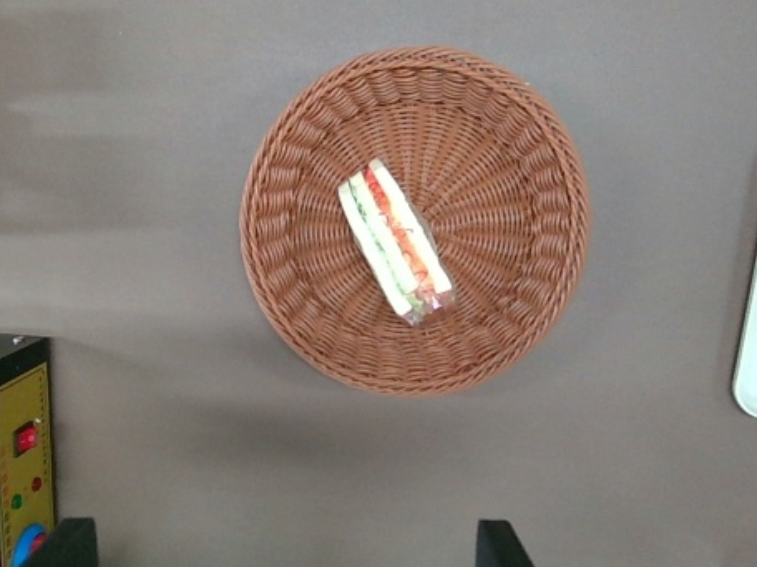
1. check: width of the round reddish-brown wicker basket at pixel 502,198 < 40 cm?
yes
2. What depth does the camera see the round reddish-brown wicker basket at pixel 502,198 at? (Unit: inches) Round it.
Depth: 23 in.
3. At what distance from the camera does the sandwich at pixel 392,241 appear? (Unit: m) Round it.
That's 0.51 m.
